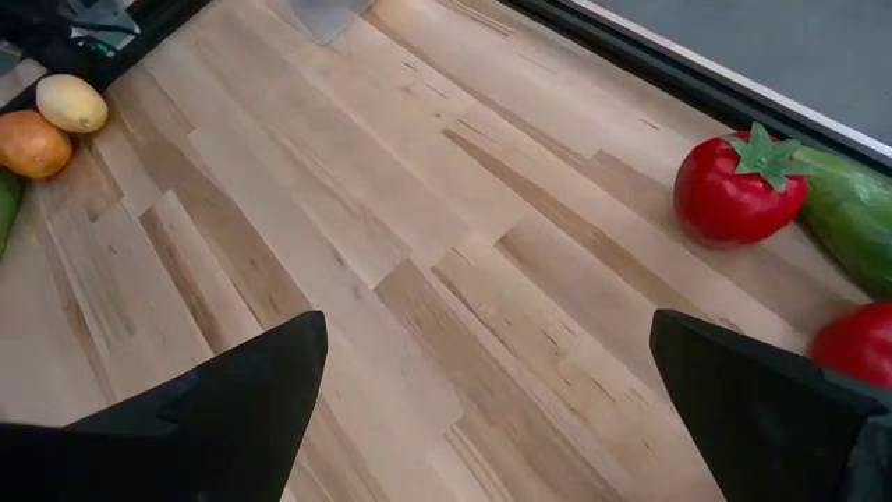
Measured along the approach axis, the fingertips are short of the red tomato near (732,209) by 0.153 m.
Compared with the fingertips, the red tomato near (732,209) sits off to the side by 0.147 m to the right.
